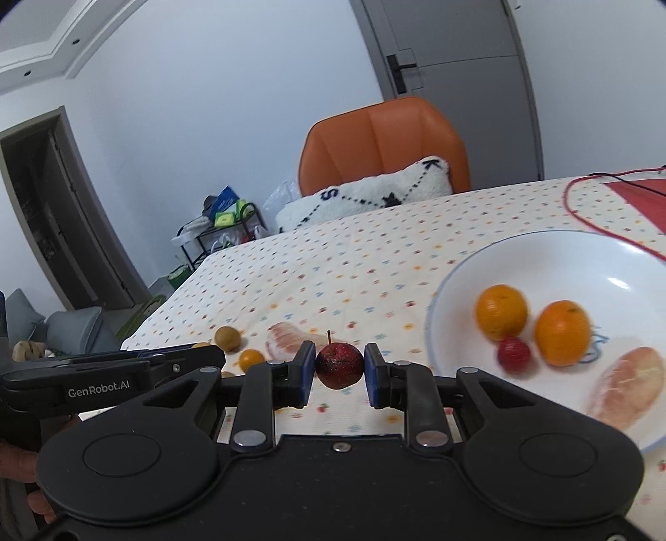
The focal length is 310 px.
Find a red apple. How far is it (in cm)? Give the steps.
Location: (338, 365)
Endpoints: (339, 342), (339, 389)
Span in the image = 389 − 342 = 47 px
Real span ≈ 2.0 cm
Depth = focal length × real span ÷ span in the image = 310 × 2.0 ÷ 47 = 13.2 cm
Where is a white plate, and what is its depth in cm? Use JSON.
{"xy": [556, 267], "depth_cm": 21.9}
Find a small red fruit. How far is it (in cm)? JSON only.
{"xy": [514, 356], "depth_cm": 16.2}
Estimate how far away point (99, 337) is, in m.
1.237
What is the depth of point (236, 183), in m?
1.996
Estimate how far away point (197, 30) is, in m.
1.393
